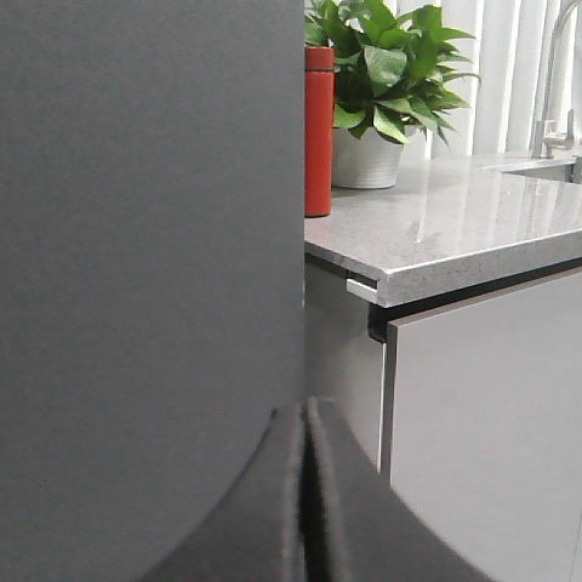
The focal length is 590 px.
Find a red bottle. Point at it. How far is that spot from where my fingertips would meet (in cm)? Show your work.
Where the fingertips would meet: pixel (310, 439), depth ≈ 11.7 cm
Red bottle: pixel (319, 127), depth ≈ 83.8 cm
Ahead = object depth - fingertip depth = 83.8 - 11.7 = 72.1 cm
Right of the fingertips ≈ 1.7 cm
Down from the fingertips ≈ -24.4 cm
Total distance = sqrt(ahead^2 + right^2 + down^2) = sqrt(72.1^2 + 1.7^2 + (-24.4)^2) = 76.1 cm
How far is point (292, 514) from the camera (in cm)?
7.6
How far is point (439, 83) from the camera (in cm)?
107.0
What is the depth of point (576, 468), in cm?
101.4
